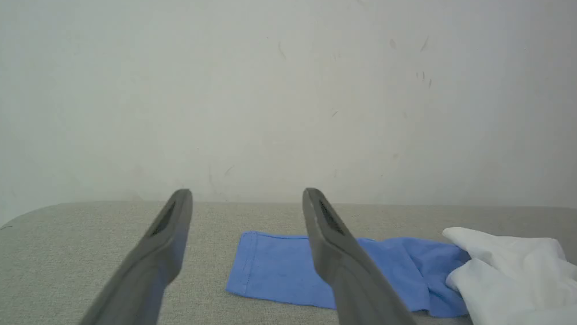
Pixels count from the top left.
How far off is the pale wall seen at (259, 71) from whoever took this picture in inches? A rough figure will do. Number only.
20
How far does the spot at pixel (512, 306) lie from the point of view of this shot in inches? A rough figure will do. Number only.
9
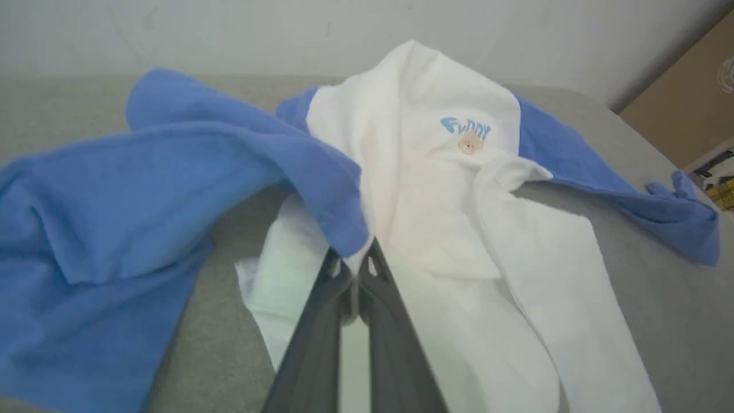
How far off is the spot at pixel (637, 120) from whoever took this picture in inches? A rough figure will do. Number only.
32
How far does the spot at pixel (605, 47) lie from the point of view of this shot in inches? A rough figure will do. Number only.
23
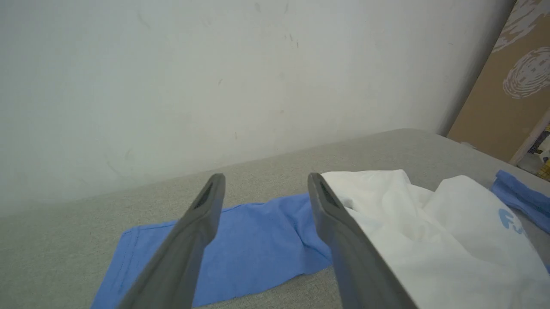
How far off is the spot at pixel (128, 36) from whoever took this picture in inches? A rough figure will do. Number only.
13
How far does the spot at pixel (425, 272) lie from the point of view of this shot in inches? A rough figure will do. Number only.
6
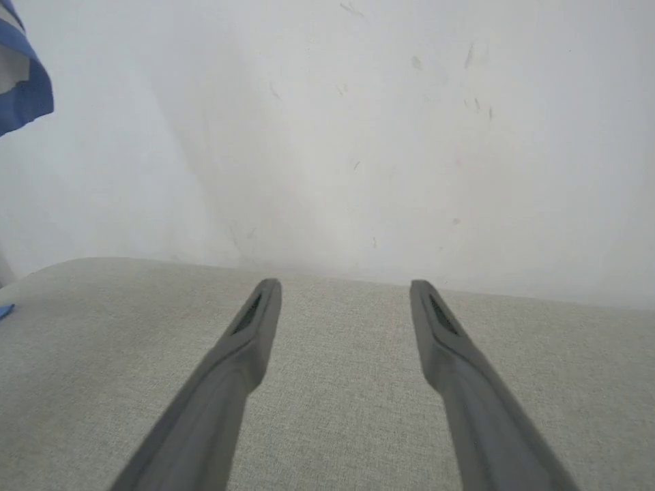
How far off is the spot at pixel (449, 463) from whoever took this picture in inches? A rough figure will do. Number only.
8
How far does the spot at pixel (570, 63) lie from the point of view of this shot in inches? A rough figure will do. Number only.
15
